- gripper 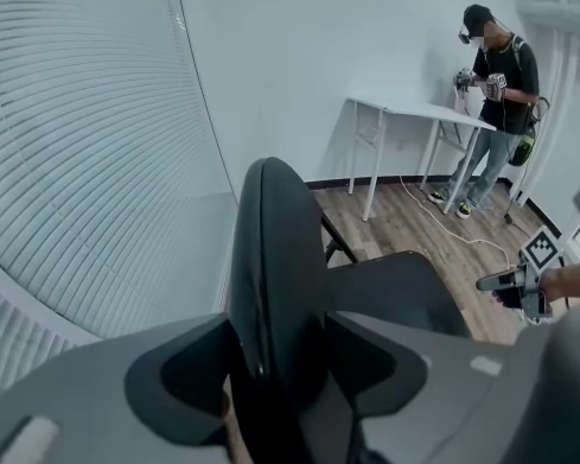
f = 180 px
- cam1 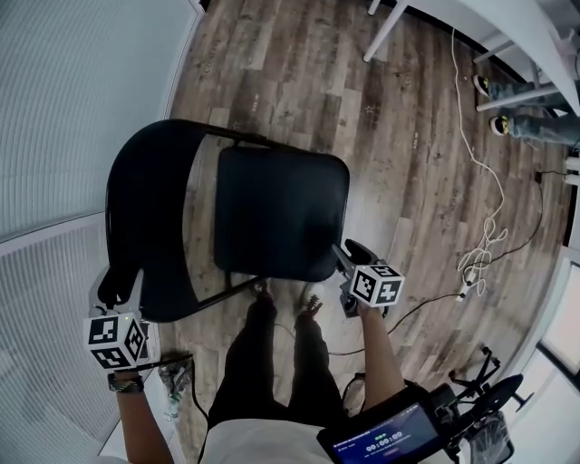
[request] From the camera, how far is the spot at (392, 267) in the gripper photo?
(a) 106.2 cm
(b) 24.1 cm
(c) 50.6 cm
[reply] c
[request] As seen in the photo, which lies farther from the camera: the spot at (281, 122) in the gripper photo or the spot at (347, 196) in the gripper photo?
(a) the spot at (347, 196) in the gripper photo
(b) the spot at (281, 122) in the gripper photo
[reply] a
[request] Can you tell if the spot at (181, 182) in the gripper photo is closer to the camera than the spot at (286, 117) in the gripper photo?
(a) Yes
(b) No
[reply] a
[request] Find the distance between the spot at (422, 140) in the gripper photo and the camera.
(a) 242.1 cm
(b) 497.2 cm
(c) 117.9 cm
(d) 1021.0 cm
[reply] c
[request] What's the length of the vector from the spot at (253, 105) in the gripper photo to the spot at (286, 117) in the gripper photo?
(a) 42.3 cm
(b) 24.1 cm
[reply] b
